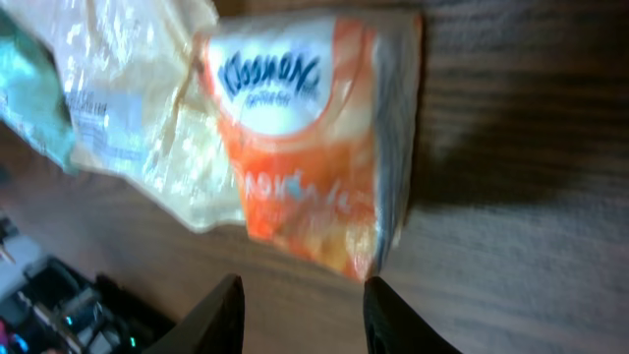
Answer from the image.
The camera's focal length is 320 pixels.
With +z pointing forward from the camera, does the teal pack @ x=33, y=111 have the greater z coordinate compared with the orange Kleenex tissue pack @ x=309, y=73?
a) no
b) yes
b)
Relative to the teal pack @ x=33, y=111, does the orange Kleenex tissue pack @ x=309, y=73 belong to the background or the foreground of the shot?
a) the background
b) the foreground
b)
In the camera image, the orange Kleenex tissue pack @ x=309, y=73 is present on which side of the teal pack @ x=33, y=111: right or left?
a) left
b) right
b)
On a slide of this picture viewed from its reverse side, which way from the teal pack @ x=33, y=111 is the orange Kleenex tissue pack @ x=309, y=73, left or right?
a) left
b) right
a)
